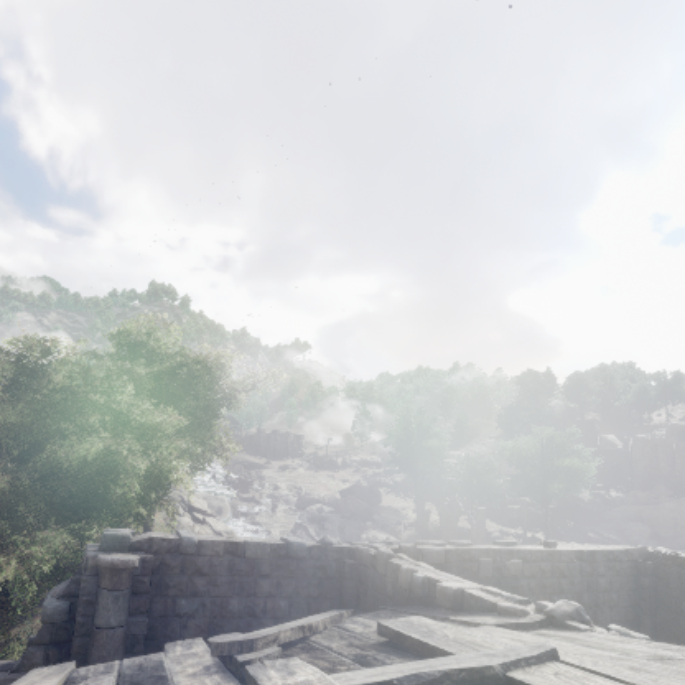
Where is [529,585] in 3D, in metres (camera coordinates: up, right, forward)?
(-6.68, 5.08, 14.27)

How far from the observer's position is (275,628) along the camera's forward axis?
8.23m

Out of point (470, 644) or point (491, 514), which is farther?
point (491, 514)

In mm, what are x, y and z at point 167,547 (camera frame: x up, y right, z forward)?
(-4413, -3728, 11133)

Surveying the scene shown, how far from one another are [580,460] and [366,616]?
58.2 m

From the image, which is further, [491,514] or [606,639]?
[491,514]

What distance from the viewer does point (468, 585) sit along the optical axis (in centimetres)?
921

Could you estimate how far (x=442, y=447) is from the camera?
72.5 meters

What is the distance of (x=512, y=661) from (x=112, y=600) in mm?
8084

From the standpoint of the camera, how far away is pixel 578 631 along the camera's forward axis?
662 centimetres

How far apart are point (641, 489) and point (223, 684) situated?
74783mm

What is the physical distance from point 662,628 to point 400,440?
192 ft

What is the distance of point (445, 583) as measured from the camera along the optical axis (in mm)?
9231

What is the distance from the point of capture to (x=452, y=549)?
44.9ft

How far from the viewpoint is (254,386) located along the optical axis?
3098 centimetres

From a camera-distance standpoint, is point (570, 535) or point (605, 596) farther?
point (570, 535)

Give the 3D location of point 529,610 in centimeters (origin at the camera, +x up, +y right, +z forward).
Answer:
(-390, 269, 756)

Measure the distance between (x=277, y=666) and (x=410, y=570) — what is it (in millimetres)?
4753

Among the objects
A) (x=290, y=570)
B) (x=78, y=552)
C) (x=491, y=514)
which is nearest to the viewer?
(x=290, y=570)

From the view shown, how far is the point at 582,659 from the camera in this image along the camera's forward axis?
5.25 metres

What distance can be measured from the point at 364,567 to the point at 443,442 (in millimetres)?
62426

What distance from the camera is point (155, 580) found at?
1094 centimetres

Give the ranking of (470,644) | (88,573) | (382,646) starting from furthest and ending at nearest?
1. (88,573)
2. (382,646)
3. (470,644)
